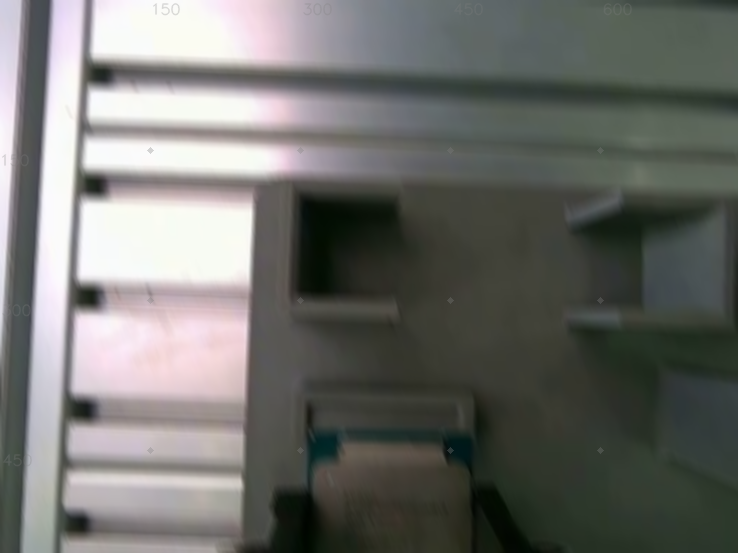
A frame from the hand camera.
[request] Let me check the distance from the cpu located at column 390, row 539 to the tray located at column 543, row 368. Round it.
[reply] The tray located at column 543, row 368 lies at a distance from the cpu located at column 390, row 539 of about 8 centimeters.
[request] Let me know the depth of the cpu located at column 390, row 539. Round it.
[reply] From the lens, the cpu located at column 390, row 539 is about 15 centimeters away.
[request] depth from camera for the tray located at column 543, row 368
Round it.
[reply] Relative to the camera, the tray located at column 543, row 368 sits at a depth of 19 centimeters.
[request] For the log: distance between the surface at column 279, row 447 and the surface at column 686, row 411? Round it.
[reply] The real-world distance between the surface at column 279, row 447 and the surface at column 686, row 411 is approximately 13 centimeters.
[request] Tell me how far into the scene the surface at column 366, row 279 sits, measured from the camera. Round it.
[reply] From the lens, the surface at column 366, row 279 is about 19 centimeters away.
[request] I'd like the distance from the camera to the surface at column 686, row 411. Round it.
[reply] The depth at the surface at column 686, row 411 is 18 centimeters.
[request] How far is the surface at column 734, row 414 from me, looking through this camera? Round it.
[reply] Looking through the camera, the surface at column 734, row 414 is about 16 centimeters away.
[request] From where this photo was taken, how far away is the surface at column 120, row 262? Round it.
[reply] Relative to the camera, the surface at column 120, row 262 sits at a depth of 20 centimeters.
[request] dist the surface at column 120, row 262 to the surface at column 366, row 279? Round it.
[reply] Taking depth into account, the surface at column 120, row 262 and the surface at column 366, row 279 are 9 centimeters apart.
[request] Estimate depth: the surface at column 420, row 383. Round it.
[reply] Measured from the camera, the surface at column 420, row 383 is 19 centimeters away.
